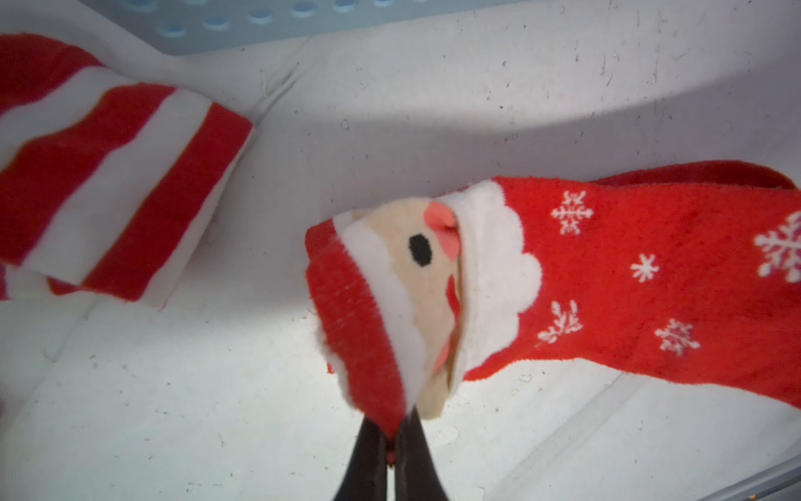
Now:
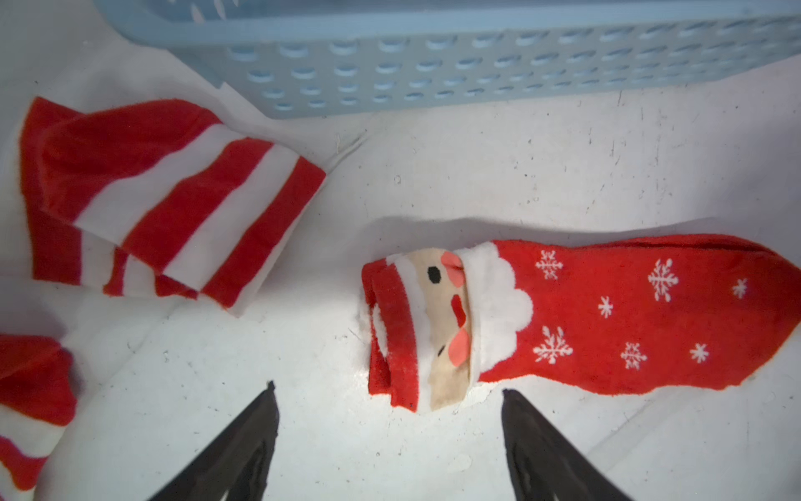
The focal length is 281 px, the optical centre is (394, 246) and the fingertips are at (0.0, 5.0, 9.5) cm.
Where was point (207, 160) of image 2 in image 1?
[77, 113]
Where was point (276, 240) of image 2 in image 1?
[193, 212]
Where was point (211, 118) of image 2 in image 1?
[84, 59]
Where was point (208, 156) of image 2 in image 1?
[78, 108]
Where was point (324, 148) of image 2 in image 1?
[247, 91]
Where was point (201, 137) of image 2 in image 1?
[68, 84]
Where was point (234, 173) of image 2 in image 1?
[116, 129]
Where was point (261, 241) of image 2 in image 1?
[169, 215]
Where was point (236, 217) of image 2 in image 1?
[124, 186]
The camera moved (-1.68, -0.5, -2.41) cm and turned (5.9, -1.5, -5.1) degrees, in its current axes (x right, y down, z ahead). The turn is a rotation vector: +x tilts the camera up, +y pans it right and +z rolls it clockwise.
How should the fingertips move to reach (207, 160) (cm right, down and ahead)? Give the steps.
Same point in image 1: (77, 113)
Lens distortion: small
Corrected for the turn = (77, 113) rotated by (-5.9, 1.5, 5.1) degrees = (118, 125)
Disparity in x = 118 - 207 = -89 px
Pixels from centre = 118 - 394 = -276 px
Depth = (focal length * move right - pixels from centre * move ahead) / disparity = (281 * (-1.68) - (-276) * (-2.41)) / (-89) = (-472.08 - 665.16) / (-89) = -1137.24 / (-89) = 12.8 cm
Right of the camera ~ -8.5 cm
Down from the camera ~ -3.7 cm
From the fingertips = (right, down, depth) - fingertips = (-8.5, -3.7, 12.8) - (0.0, 5.0, 9.5) = (-8.5, -8.7, 3.3) cm
Between the fingers? no
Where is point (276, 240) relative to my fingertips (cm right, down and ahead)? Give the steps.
Same point in image 1: (193, 212)
Lens distortion: small
Corrected for the turn = (193, 212) rotated by (-5.9, 1.5, 5.1) degrees = (208, 225)
Disparity in x = 208 - 276 = -68 px
Pixels from centre = 208 - 394 = -186 px
Depth = (focal length * move right - pixels from centre * move ahead) / disparity = (281 * (-1.68) - (-186) * (-2.41)) / (-68) = (-472.08 - 448.26) / (-68) = -920.34 / (-68) = 13.5 cm
Right of the camera = (x - centre x) * depth / focal length = (276 - 394) * 13.5 / 281 = -5.7 cm
Down from the camera = (y - centre y) * depth / focal length = (240 - 246) * 13.5 / 281 = -0.3 cm
From the fingertips = (right, down, depth) - fingertips = (-5.7, -0.3, 13.5) - (0.0, 5.0, 9.5) = (-5.7, -5.3, 4.0) cm
Between the fingers? no
